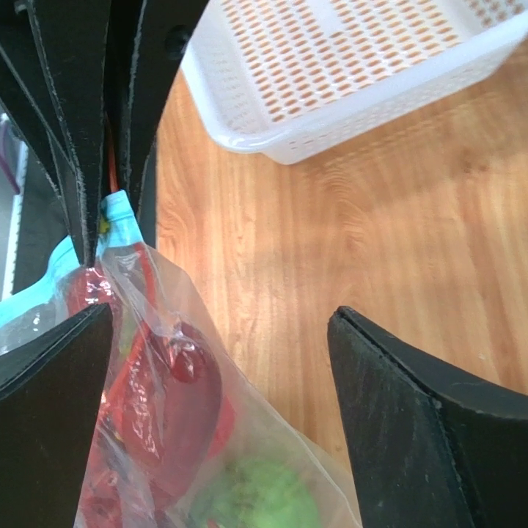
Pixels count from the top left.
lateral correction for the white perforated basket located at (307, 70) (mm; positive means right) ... 83
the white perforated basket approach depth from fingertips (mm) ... 335
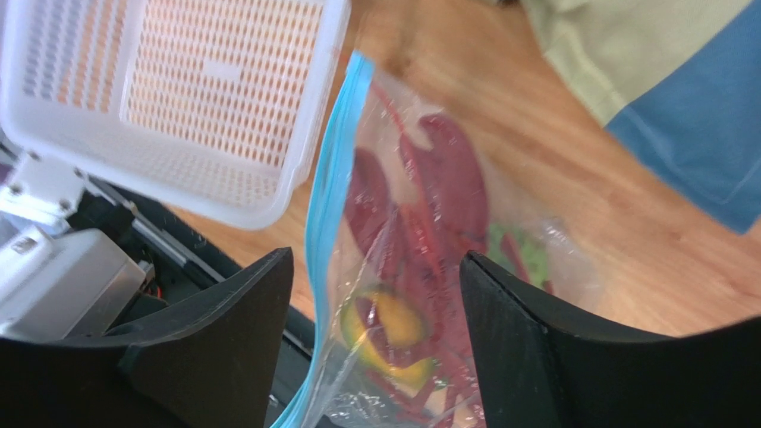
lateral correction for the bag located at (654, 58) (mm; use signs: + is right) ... 174
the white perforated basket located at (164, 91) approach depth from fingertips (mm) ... 318
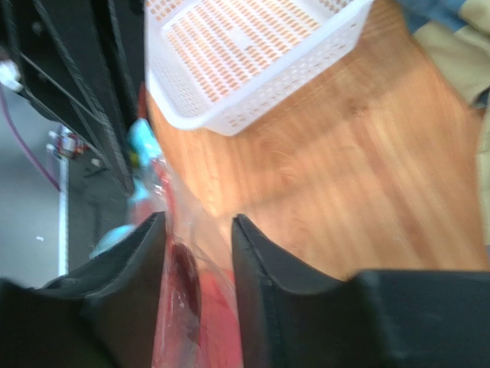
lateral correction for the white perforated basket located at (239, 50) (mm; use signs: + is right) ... 59
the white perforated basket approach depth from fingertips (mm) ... 363
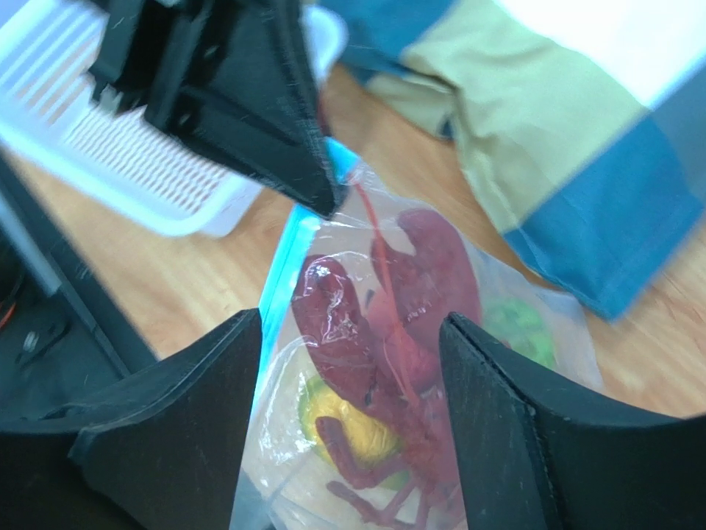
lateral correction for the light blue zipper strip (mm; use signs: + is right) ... -20
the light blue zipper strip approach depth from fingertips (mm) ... 68
